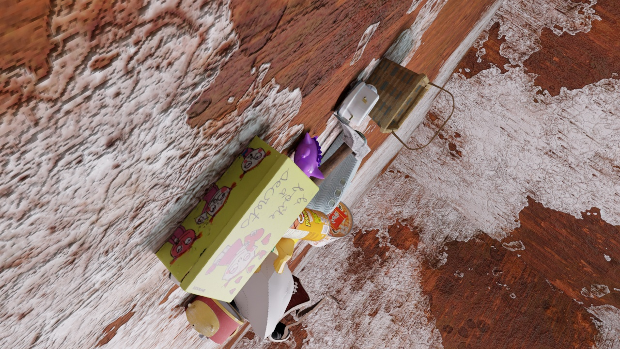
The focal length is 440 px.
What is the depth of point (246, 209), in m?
0.596
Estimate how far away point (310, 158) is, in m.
0.802
